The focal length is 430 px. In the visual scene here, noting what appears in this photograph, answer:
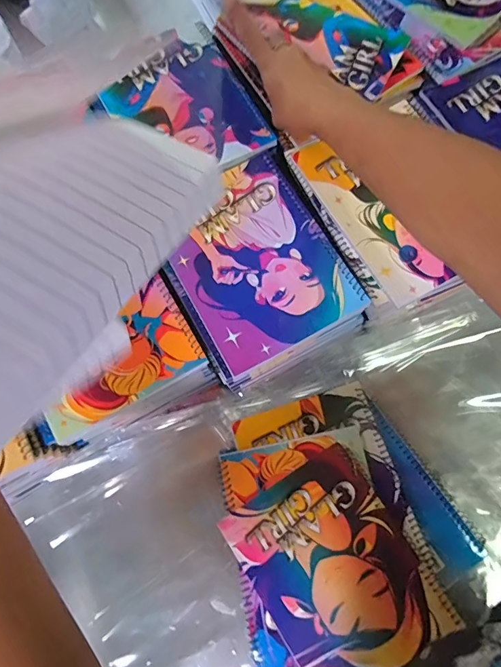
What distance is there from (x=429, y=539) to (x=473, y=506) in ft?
0.198

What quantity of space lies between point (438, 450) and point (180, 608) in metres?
0.311

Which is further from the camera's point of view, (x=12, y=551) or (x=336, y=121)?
(x=336, y=121)

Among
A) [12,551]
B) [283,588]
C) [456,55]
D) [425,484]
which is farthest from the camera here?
[456,55]

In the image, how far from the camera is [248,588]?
401mm

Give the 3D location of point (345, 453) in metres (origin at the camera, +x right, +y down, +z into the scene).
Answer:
(0.095, 0.120, 0.423)

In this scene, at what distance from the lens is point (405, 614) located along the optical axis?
1.253 feet

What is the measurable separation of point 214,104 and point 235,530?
44.7cm

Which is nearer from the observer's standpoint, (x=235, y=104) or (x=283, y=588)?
(x=283, y=588)

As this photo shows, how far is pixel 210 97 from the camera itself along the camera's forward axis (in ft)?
1.576

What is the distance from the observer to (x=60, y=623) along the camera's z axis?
0.741 ft

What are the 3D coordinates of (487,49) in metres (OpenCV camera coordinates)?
(0.267, -0.319, 0.488)

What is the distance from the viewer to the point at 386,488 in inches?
16.78

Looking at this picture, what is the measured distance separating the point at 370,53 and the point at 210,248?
0.286 meters

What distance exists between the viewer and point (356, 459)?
0.430m

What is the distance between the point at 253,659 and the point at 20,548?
0.287 m

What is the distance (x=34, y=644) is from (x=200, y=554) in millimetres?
247

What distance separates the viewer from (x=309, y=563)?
0.399m

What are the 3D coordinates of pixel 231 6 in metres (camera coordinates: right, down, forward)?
(-0.018, -0.306, 0.412)

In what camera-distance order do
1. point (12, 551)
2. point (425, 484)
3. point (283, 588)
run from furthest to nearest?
point (425, 484) → point (283, 588) → point (12, 551)

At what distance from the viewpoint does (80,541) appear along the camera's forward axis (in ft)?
1.388

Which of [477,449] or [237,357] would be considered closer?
[237,357]

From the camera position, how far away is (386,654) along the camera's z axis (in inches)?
14.67
